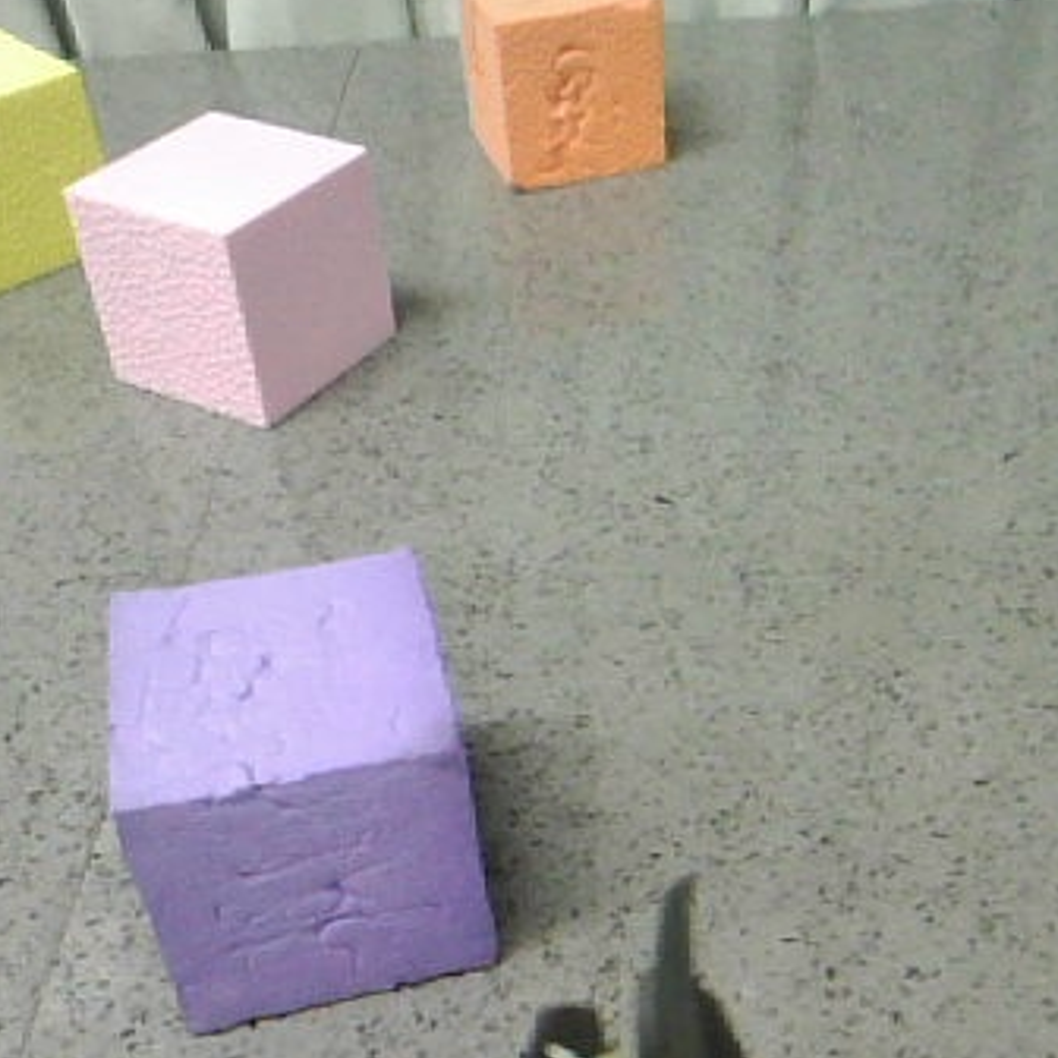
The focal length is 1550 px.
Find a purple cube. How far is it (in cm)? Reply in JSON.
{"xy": [288, 760], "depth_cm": 25.9}
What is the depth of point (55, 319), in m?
0.507
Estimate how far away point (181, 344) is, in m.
0.447
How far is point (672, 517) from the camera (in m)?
0.406
